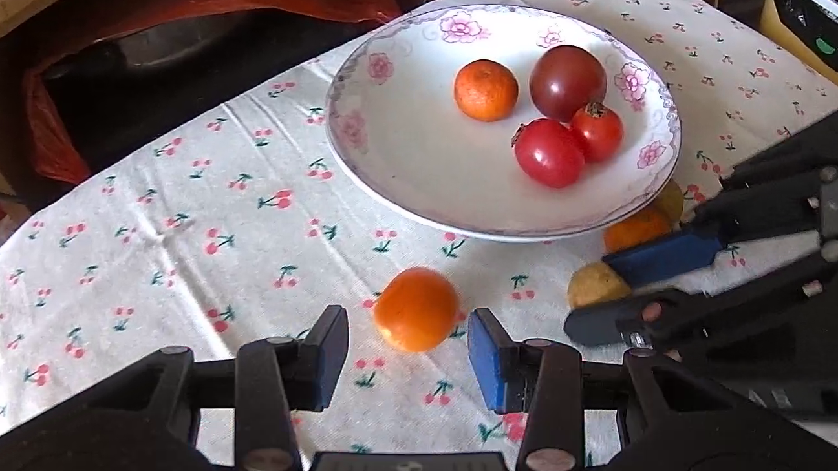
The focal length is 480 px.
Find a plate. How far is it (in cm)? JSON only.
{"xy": [442, 167], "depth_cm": 23.9}
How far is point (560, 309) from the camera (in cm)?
19.4
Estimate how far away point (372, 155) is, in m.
0.235
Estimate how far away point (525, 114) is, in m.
0.261
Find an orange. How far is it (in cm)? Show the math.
Location: (485, 85)
Edge pixels: (454, 81), (516, 99)
Apparent size = sqrt((516 - 454)^2 + (99 - 81)^2) = 65 px
Real size: about 3.4 cm
Depth = focal length * real size / apparent size = 480 * 3.4 / 65 = 25.1 cm
